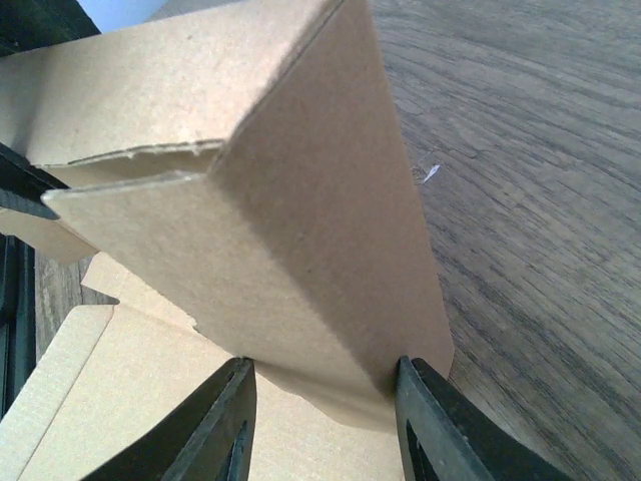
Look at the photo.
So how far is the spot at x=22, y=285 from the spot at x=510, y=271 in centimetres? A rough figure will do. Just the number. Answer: 36
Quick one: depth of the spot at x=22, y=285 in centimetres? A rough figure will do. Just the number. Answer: 32
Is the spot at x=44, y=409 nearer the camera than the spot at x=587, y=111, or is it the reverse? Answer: spot at x=587, y=111
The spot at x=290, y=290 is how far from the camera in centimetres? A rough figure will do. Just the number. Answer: 6
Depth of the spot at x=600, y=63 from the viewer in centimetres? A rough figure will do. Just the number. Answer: 18
